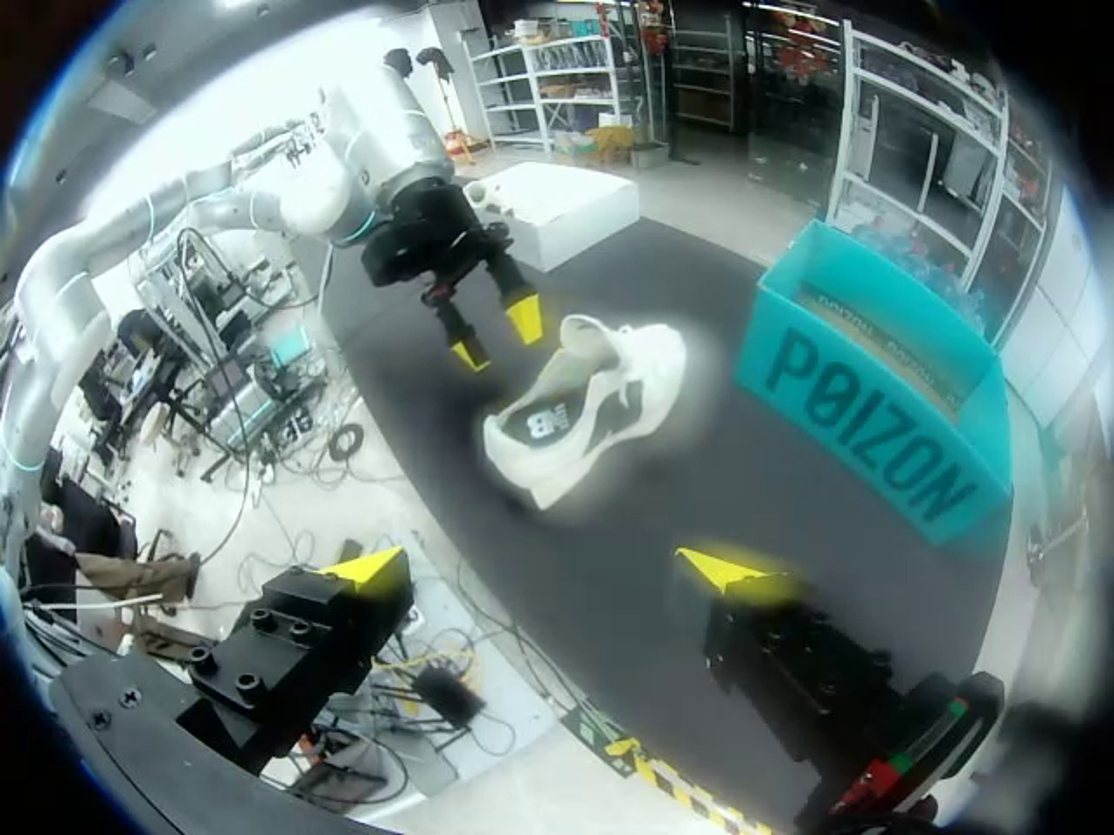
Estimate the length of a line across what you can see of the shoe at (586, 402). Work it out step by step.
Actual size ≈ 12.5 cm
Edge pixels: (543, 369), (631, 437)
Size in the image = √((631 − 543)² + (437 − 369)²) = 111 px
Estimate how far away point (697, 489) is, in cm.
37.9
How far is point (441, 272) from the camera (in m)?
0.32
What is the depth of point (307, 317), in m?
2.26
